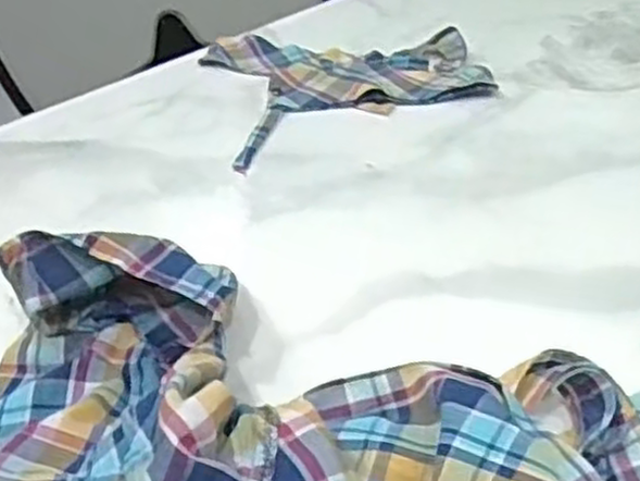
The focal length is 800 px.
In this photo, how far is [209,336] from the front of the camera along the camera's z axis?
0.447 m

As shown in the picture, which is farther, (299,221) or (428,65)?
(428,65)

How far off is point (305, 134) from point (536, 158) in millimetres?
188

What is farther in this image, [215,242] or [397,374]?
[215,242]

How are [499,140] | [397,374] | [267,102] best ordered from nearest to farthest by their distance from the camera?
[397,374] < [499,140] < [267,102]

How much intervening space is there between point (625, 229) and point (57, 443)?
0.386m

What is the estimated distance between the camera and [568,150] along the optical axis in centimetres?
62.6

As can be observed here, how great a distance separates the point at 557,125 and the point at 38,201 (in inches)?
16.32

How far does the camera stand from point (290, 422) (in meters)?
0.350

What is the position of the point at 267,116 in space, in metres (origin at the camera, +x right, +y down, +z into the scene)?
(-0.044, -0.105, 0.690)

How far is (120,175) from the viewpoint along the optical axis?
632 mm

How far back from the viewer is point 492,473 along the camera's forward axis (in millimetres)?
336

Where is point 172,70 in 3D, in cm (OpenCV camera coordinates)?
(-14.0, -16.1, 77.1)

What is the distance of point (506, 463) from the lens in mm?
338

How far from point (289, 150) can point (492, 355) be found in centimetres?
25.7

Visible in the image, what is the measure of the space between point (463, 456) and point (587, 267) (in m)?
0.217

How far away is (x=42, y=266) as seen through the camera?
0.447 meters

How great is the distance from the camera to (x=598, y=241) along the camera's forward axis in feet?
1.759

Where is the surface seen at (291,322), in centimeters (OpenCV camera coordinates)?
(-1.8, 5.2, 50.4)

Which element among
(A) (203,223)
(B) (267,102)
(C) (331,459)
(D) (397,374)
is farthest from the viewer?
(B) (267,102)

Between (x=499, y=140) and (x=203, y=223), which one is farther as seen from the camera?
(x=499, y=140)

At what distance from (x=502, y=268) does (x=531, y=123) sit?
18.8cm

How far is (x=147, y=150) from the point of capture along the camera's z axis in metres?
0.664
